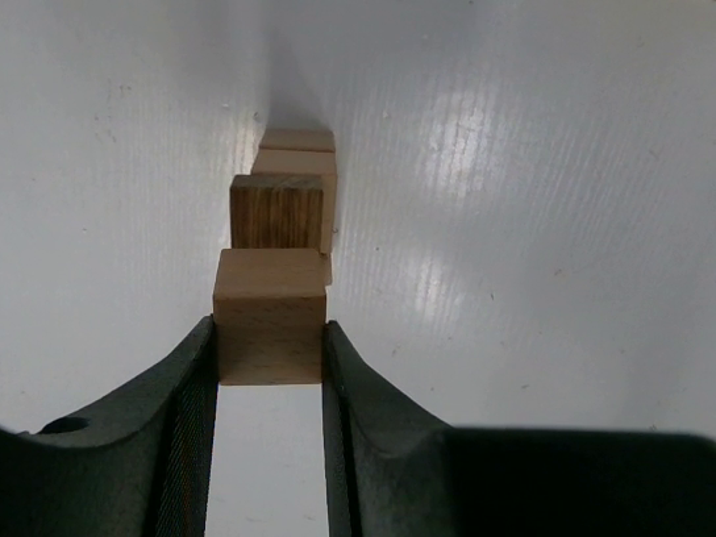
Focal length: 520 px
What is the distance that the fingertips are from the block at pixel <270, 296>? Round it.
2 cm
